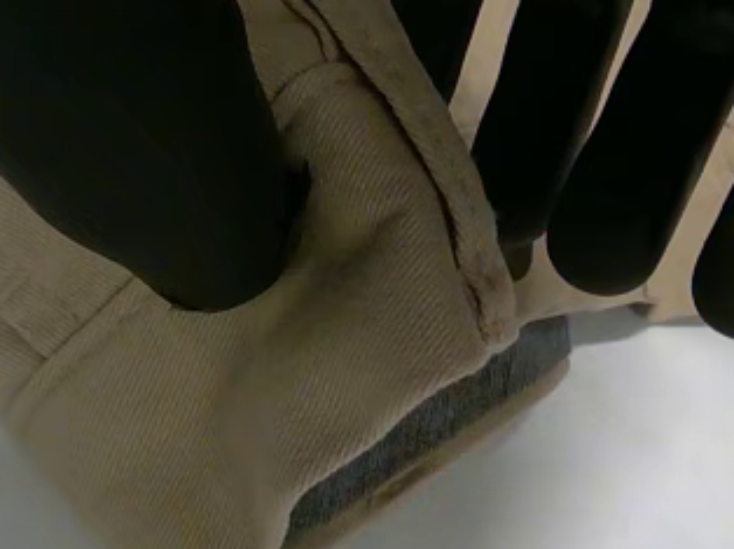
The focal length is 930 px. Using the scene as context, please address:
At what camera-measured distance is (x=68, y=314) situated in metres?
0.128

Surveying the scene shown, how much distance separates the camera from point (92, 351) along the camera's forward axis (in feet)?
0.417

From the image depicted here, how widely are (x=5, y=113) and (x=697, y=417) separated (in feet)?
0.701

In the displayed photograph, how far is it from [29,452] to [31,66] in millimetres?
81

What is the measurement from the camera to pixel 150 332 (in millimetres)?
124

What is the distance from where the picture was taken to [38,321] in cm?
13.0

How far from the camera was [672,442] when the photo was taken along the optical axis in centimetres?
23.3

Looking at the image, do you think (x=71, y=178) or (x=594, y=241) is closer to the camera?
(x=71, y=178)

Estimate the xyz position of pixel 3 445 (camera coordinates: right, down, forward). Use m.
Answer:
(-0.053, 0.025, 0.141)

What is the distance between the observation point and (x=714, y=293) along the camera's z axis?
11.3 cm

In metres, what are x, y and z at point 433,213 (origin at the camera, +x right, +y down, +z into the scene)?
(0.008, -0.007, 0.105)

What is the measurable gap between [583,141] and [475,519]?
0.269 feet

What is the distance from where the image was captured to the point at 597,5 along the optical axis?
13.1 cm

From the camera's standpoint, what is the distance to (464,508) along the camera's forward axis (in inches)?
7.13

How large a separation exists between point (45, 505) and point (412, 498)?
0.067m

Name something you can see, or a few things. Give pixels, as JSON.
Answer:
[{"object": "waistband", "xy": [319, 370]}]
